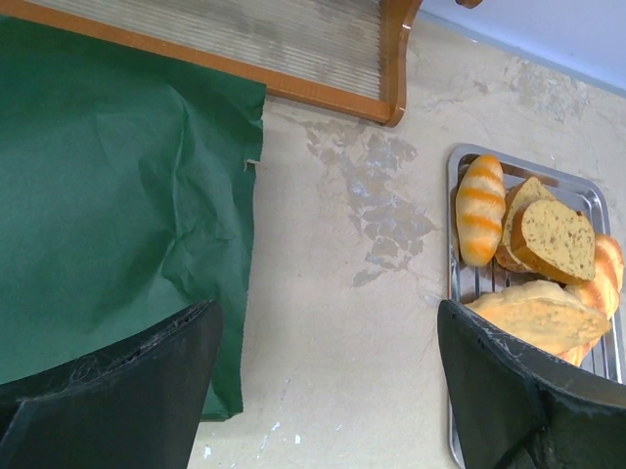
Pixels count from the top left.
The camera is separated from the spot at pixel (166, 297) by 10.4 inches.
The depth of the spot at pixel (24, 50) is 10.3 inches.
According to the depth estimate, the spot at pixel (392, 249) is 16.5 inches from the camera.
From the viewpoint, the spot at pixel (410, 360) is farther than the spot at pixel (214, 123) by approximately 4.7 inches.
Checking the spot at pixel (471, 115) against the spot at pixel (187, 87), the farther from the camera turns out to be the spot at pixel (471, 115).
